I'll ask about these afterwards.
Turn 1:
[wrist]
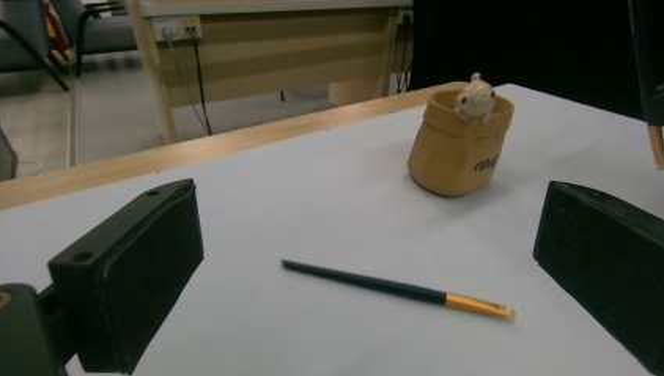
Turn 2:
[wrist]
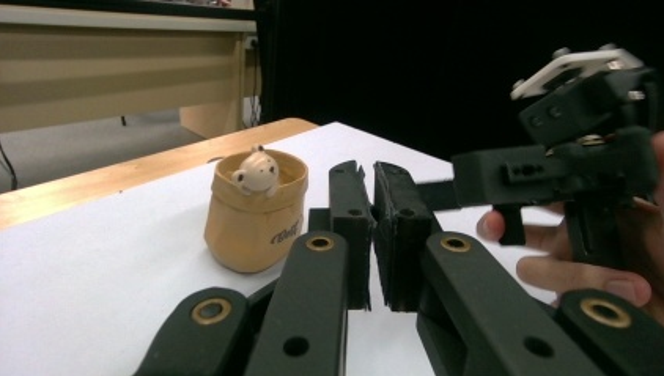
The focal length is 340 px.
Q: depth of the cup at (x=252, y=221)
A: 0.25 m
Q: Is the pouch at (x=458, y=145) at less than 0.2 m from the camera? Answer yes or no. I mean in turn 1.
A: no
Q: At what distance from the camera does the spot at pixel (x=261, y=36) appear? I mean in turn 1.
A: 1.50 m
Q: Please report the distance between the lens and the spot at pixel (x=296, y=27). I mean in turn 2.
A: 1.27 m
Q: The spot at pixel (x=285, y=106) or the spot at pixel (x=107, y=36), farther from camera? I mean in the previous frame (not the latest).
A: the spot at pixel (x=107, y=36)
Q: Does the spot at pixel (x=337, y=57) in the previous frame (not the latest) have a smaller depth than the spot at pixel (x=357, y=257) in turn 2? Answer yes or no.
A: no
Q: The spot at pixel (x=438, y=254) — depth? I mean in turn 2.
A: 0.07 m
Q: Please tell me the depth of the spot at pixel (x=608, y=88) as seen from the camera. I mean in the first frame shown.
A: 0.81 m
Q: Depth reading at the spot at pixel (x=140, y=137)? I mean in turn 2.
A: 2.06 m
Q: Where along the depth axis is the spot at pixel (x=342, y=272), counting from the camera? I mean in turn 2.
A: 0.07 m
